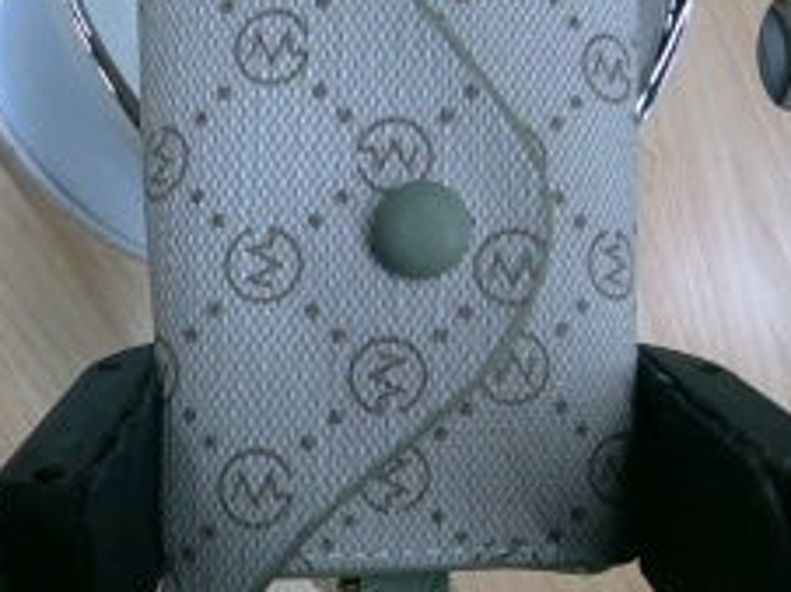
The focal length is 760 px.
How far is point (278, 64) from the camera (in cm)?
8.1
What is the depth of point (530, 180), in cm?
8.3
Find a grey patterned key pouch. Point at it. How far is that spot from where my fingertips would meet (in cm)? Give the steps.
Where the fingertips would meet: pixel (394, 390), depth ≈ 11.2 cm
Grey patterned key pouch: pixel (390, 243), depth ≈ 8.1 cm
Ahead = object depth - fingertip depth = 8.1 - 11.2 = -3.1 cm
Right of the fingertips ≈ -0.3 cm
Down from the fingertips ≈ -1.7 cm
Straight-line distance = sqrt(ahead^2 + right^2 + down^2) = sqrt((-3.1)^2 + (-0.3)^2 + (-1.7)^2) = 3.5 cm
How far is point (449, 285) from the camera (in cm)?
8.4
